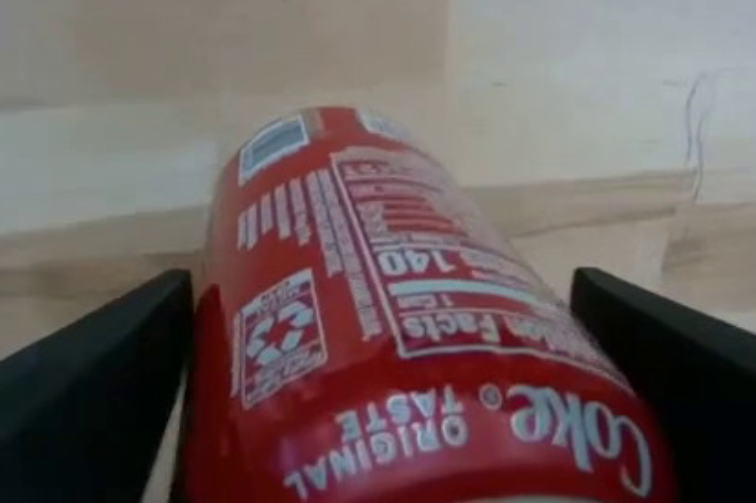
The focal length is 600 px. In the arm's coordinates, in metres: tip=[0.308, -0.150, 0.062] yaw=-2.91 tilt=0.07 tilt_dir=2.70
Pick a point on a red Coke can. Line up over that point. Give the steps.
Red Coke can: pixel (394, 330)
Where the gripper would land: (364, 172)
Offset right in the image ≈ -0.006 m, after correcting for the viewing angle (in raw pixels, the point is right of the landing spot)
Offset up in the image ≈ 0.021 m, after correcting for the viewing angle (in raw pixels, the point is below the landing spot)
Image right, in the arm's axes = (cos(yaw), sin(yaw)) = (cos(-2.91), sin(-2.91)) = (-0.973, -0.230)
Image up, in the arm's axes = (-sin(yaw), cos(yaw)) = (0.230, -0.973)
Move = offset right · image right + offset up · image up = -0.006 · (-0.973, -0.230) + 0.021 · (0.230, -0.973) = (0.011, -0.019) m
Target = tip + move = (0.308, -0.150) + (0.011, -0.019) = (0.319, -0.169) m
Distance to move = √(0.011² + (-0.019)²) = 0.022 m
Lined up before the move (within 0.02 m)? 0.022 ≥ 0.02, so no
